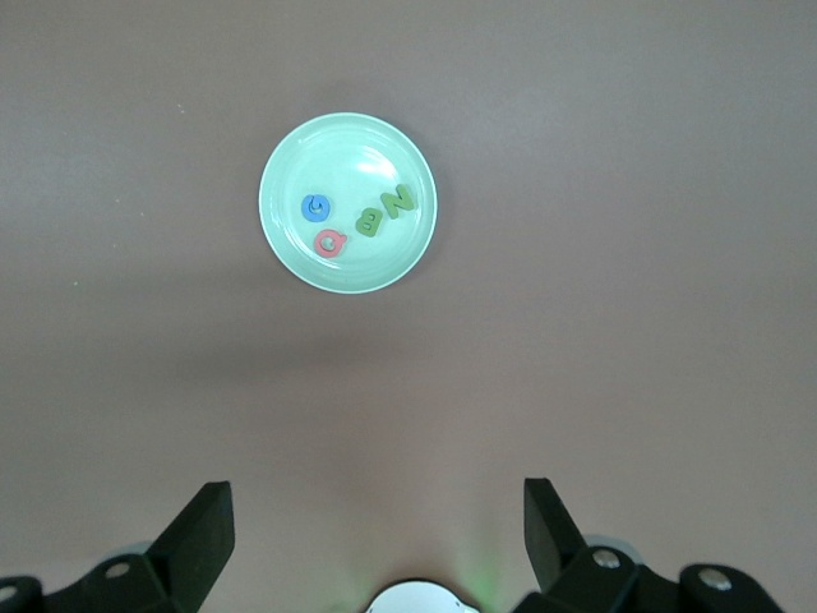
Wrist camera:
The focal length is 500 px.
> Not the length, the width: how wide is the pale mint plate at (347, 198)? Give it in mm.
About 197 millimetres.
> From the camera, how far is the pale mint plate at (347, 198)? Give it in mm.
About 570 millimetres.
